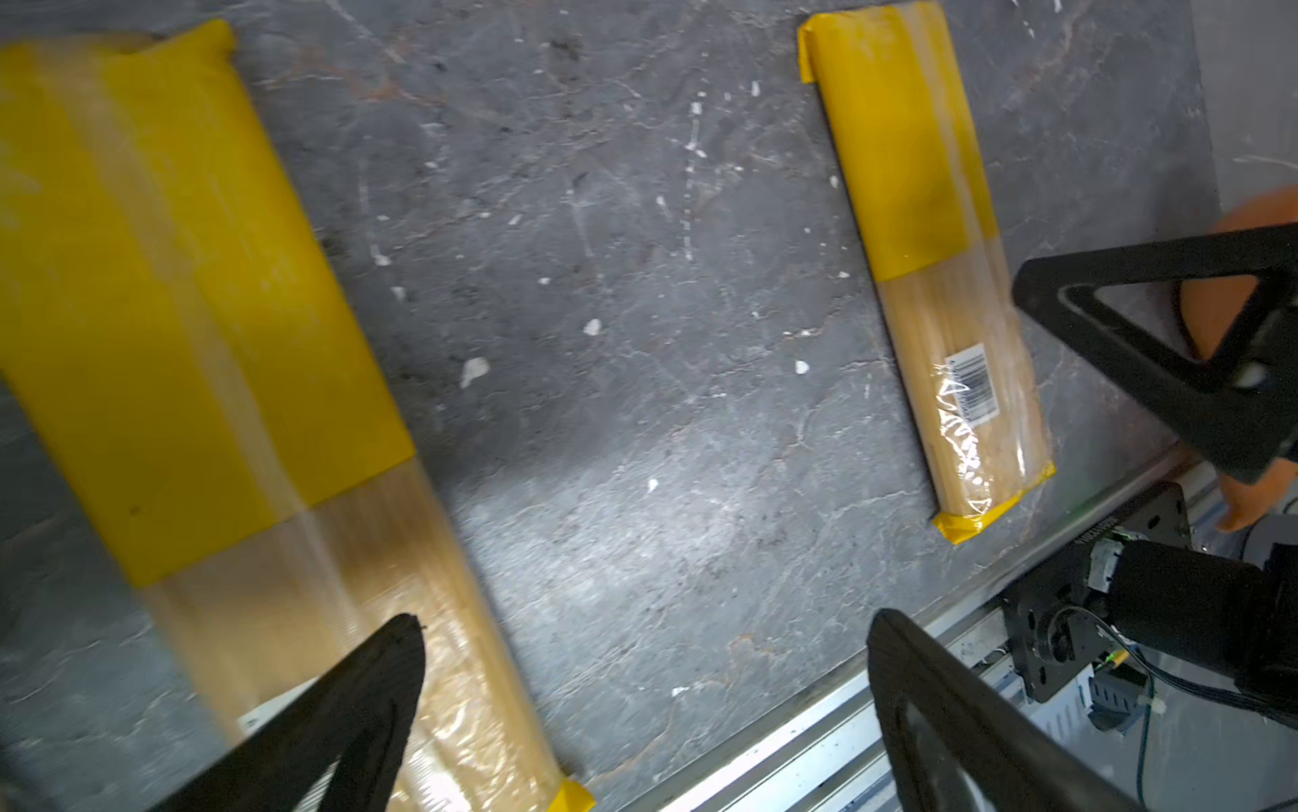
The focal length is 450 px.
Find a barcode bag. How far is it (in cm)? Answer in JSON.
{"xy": [876, 55], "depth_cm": 23.0}
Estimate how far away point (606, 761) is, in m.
0.199
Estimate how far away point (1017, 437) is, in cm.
25.3
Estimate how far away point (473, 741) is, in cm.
15.6
